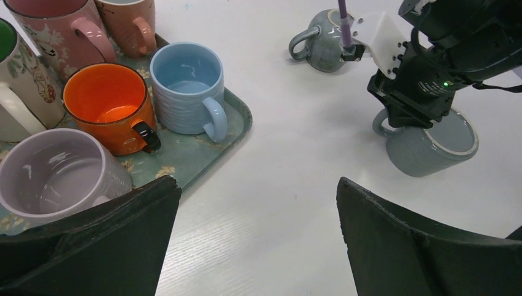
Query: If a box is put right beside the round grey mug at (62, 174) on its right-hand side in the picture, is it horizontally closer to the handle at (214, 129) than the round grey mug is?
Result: yes
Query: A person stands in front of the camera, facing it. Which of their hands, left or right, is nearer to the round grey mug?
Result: right
